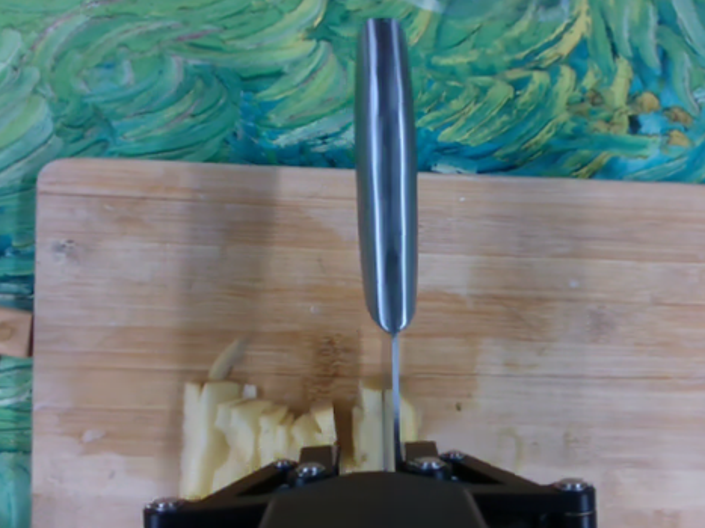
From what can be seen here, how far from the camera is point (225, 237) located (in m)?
0.324

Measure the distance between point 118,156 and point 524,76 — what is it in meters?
0.203

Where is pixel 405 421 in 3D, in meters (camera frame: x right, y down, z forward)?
(0.025, 0.075, 0.323)

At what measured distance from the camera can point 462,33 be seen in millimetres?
338

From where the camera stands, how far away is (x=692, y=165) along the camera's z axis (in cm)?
33.9

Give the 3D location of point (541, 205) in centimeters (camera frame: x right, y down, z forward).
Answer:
(9.1, -2.8, 32.6)

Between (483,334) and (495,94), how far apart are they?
11.9 centimetres

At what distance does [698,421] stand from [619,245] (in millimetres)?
95

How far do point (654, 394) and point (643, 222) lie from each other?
0.275 feet

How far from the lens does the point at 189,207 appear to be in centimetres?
32.4

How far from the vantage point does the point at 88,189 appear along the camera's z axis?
0.324 metres

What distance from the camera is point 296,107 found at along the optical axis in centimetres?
33.8

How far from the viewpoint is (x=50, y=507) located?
32.4 centimetres

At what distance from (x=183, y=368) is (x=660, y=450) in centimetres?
23.3

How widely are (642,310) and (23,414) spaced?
0.305 meters

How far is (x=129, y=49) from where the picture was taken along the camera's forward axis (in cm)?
33.7

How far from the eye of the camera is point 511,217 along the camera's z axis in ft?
1.068

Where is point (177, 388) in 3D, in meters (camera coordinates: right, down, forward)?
(-0.082, 0.059, 0.324)
